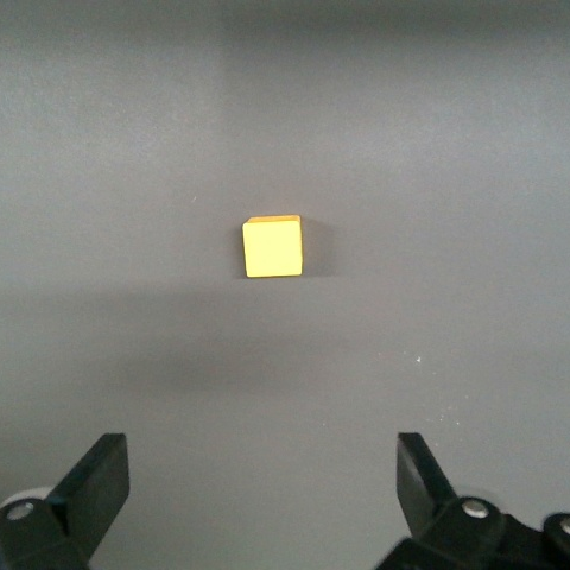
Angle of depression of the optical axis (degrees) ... 77
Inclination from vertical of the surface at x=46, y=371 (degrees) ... 90
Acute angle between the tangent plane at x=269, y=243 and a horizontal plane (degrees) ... 4
